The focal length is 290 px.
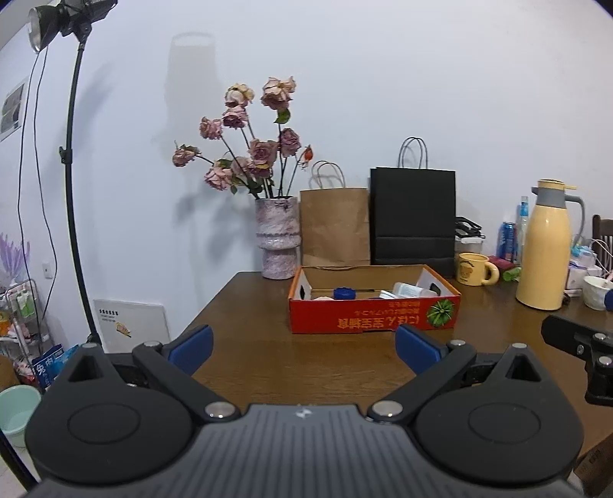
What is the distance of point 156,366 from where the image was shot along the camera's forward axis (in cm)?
7.6

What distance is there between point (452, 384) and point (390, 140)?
35.70 inches

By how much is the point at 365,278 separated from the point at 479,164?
1.988 feet

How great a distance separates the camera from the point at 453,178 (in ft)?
2.460

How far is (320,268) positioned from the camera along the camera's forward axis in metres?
0.730

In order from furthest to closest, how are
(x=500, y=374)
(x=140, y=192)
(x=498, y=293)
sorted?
(x=140, y=192), (x=498, y=293), (x=500, y=374)

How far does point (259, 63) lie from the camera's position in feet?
2.656

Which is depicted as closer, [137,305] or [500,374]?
[500,374]

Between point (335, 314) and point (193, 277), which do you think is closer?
point (335, 314)

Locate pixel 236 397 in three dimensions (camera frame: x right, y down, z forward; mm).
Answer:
(-94, 196, 352)

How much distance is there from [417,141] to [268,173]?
1.667 ft

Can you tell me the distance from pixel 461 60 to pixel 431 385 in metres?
1.145

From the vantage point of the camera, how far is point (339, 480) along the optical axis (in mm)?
38

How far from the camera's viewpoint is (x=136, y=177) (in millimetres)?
928

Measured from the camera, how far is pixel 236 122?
62.9 cm

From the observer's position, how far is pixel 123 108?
2.829ft

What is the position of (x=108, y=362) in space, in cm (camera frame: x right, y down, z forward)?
(-6.4, 3.5, 7.2)

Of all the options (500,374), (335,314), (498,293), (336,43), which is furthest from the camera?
(336,43)

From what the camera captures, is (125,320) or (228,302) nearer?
(228,302)

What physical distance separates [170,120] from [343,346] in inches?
36.97

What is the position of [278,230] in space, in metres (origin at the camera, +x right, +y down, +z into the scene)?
(-0.076, -0.070, 0.810)

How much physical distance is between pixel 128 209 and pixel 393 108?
1036 mm

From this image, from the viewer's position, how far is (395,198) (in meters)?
0.786
